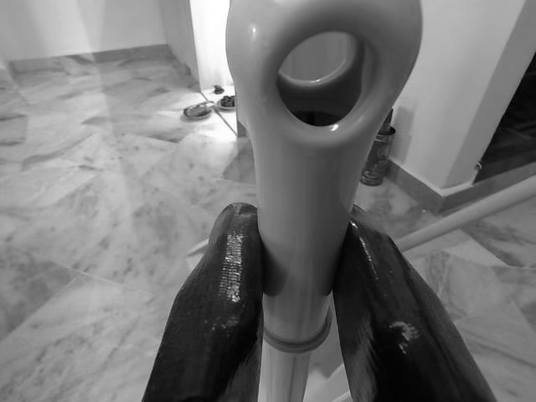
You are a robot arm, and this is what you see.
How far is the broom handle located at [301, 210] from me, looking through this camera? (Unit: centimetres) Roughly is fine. 7 cm.
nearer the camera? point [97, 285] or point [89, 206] Closer: point [97, 285]
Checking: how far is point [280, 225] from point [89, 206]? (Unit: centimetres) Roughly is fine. They're about 136 cm apart.
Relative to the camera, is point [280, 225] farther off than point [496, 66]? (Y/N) N
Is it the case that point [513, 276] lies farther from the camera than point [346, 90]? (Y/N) Y
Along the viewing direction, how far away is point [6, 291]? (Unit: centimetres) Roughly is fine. Maybe 97 cm.
